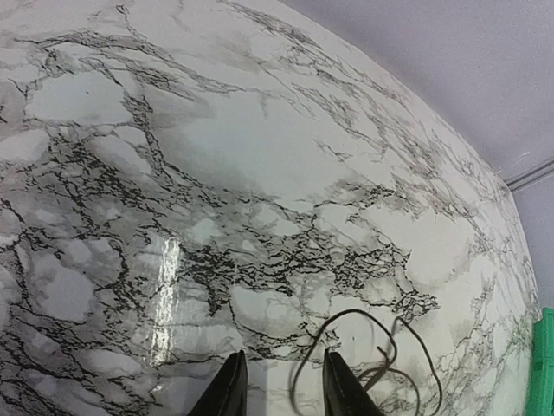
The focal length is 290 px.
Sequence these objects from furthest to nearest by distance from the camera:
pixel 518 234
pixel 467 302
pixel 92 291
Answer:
1. pixel 518 234
2. pixel 467 302
3. pixel 92 291

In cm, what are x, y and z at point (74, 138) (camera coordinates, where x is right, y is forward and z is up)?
(-9.9, 11.1, 3.6)

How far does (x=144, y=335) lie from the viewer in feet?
0.330

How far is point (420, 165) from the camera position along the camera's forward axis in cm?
29.2

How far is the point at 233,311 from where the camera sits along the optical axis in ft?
0.411

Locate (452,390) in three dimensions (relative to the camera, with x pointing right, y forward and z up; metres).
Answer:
(0.145, 0.189, -0.150)

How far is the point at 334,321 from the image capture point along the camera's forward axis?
0.153 m

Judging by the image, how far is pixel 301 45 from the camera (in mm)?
256

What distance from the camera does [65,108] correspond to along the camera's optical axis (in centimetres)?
11.3

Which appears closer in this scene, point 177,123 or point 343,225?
point 177,123

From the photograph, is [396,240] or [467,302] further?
[467,302]

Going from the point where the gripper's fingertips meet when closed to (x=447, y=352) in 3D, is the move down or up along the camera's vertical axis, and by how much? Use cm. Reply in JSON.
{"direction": "down", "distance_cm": 6.4}

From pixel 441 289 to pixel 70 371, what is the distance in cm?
26.6

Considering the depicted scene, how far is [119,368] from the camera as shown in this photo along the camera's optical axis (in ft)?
0.294

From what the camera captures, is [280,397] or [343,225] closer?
[280,397]

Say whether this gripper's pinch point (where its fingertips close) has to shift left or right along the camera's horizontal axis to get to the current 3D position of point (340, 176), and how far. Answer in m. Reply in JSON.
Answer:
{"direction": "right", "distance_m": 0.040}

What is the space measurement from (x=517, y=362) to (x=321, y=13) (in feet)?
1.848

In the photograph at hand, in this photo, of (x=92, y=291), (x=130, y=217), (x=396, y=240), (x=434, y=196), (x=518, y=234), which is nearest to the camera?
(x=92, y=291)

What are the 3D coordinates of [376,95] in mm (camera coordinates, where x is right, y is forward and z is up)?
(106, 300, 133)

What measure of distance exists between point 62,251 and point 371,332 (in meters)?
0.170

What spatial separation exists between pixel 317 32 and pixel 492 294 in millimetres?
385

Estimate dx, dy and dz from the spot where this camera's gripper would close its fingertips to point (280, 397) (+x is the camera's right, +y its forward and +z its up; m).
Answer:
(-0.002, 0.026, -0.033)

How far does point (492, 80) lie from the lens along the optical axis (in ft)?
1.238

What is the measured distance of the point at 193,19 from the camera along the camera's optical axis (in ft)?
0.617

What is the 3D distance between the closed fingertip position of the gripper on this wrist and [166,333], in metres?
0.050

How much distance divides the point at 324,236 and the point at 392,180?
109 millimetres

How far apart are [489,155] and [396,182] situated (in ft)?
1.659
